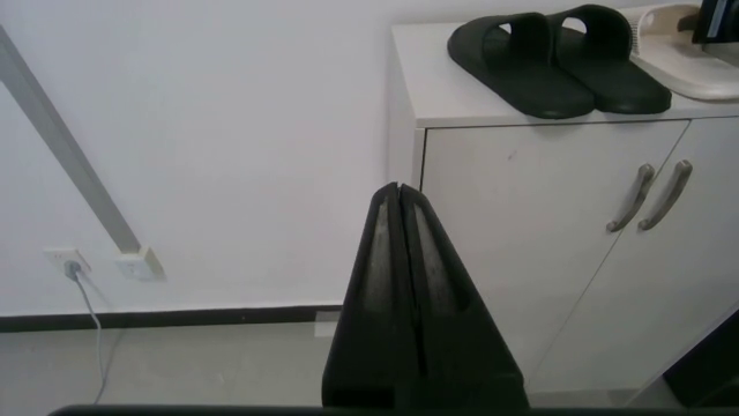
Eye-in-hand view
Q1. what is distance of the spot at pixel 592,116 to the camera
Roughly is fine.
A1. 29 centimeters.

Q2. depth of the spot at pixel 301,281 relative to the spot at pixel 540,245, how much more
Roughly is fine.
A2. 41 centimeters.

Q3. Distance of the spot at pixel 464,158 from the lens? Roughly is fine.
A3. 31 centimeters.

